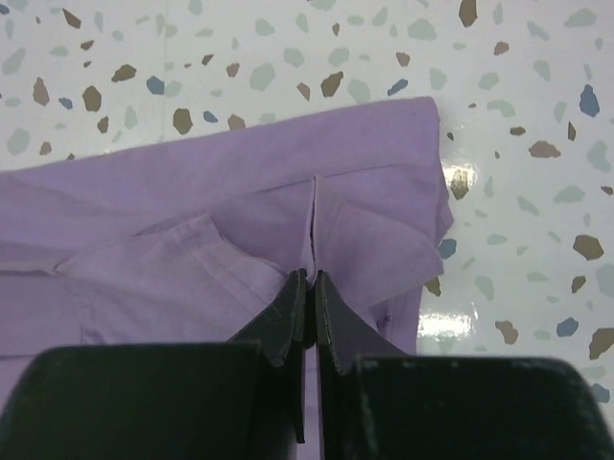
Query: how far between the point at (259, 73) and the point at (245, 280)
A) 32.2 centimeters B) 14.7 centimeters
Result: B
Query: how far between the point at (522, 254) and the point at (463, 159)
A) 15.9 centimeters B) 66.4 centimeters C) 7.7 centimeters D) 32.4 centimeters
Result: C
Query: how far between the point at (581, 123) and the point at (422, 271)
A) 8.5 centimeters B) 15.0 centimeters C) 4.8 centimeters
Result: B
